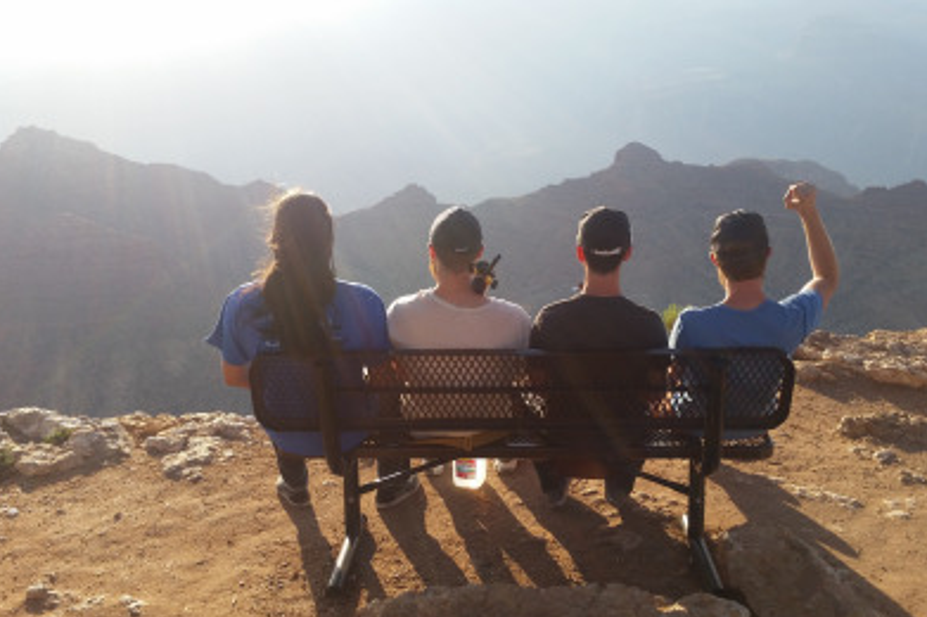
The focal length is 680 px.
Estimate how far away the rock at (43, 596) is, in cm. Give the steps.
Opposite edges: (22, 600), (60, 600)
Physical span ≈ 22.3 cm
Span in the image = 60 - 22 = 38 px
Depth = focal length × physical span / span in the image = 680 × 22.3 / 38 = 399.1 cm
